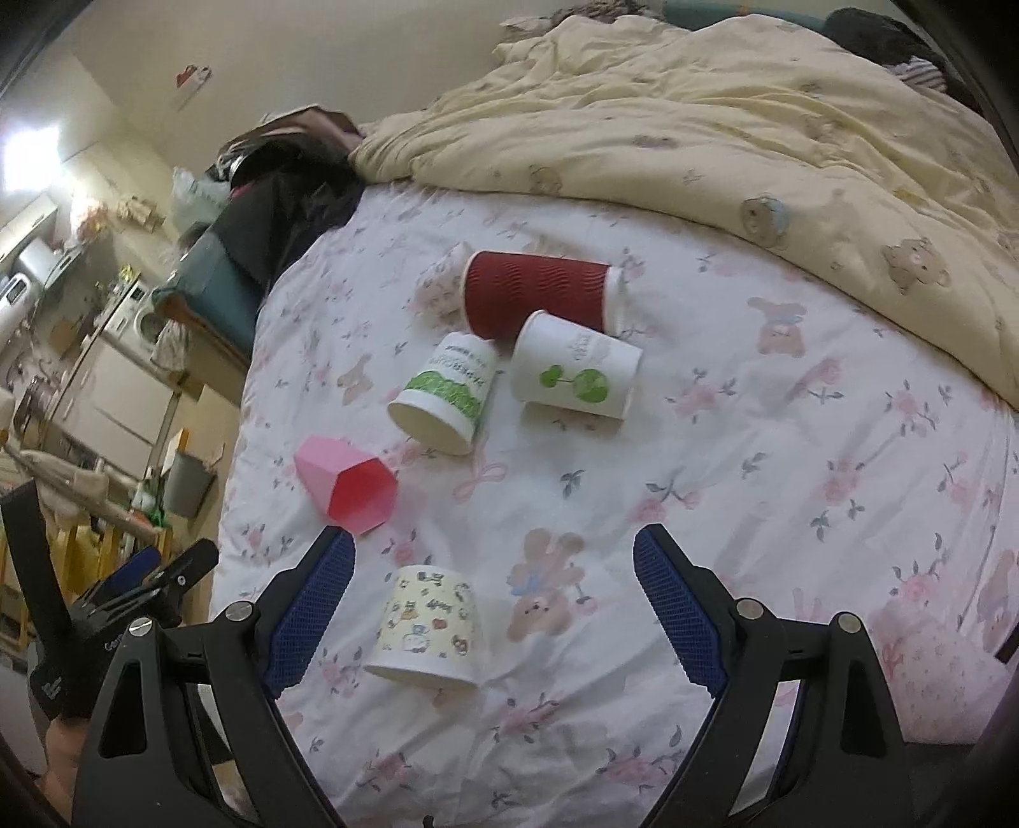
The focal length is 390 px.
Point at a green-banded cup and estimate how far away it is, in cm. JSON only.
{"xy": [445, 395], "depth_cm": 28.3}
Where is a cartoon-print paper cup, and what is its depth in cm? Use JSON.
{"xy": [428, 627], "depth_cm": 19.9}
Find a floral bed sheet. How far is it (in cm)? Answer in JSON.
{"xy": [732, 459], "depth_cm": 22.4}
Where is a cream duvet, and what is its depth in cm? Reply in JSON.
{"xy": [732, 128], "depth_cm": 31.7}
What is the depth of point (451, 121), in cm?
61.3
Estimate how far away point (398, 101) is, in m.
1.103
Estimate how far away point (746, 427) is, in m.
0.228
